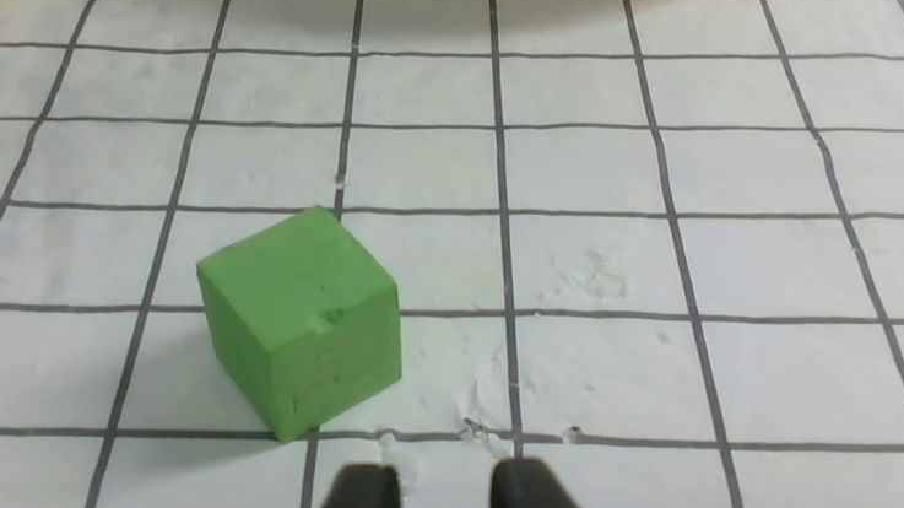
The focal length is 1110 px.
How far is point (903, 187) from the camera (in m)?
0.32
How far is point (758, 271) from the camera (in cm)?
29.8
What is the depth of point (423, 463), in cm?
25.6
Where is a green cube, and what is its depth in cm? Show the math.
Pixel: (299, 290)
Edge pixels: (257, 234), (354, 405)
Apparent span = sqrt((354 - 257)^2 + (405 - 234)^2) = 197 px
Real span: about 4.6 cm
Depth = focal length * real span / apparent span = 1110 * 4.6 / 197 = 25.9 cm
